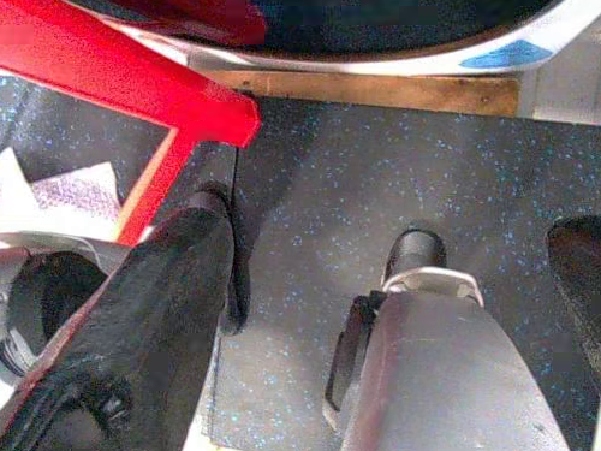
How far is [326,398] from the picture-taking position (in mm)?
267

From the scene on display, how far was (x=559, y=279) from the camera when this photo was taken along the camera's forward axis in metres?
0.098

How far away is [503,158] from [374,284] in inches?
8.49

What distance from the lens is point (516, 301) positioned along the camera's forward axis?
1.868 ft

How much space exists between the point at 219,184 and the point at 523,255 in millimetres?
390

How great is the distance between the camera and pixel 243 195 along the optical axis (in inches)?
25.03

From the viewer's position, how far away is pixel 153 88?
0.446m

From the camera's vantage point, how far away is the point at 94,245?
0.351m

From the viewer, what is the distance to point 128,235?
52.8cm

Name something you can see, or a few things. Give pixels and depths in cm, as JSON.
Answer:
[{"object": "dark speckled floor", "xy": [322, 165], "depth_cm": 61.0}]

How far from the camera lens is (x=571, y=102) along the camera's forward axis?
69.2cm

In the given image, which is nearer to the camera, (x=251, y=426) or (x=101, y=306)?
(x=101, y=306)

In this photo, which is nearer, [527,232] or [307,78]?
[527,232]

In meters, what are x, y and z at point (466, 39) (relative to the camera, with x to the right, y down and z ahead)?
(0.162, -0.182, 0.467)

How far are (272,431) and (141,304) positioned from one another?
648 millimetres

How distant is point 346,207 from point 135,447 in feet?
1.802

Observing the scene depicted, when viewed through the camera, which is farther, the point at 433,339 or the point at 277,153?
the point at 277,153

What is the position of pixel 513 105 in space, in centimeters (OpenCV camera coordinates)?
(27.6, -15.6, 61.5)
